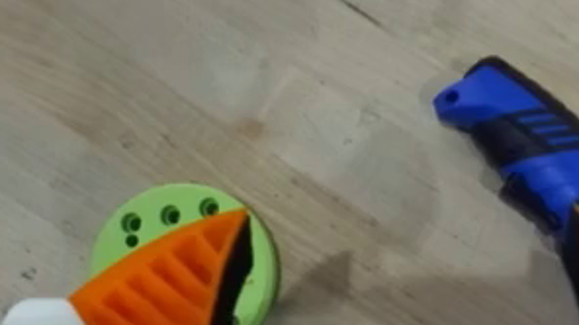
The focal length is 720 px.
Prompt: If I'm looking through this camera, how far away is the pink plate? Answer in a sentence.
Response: This image doesn't seem to have a pink plate in it.

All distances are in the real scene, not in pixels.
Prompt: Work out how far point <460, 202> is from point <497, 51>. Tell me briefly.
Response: 83 millimeters or so.

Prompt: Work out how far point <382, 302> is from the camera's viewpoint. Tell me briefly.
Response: Roughly 351 millimeters.

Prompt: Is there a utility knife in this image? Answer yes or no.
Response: yes

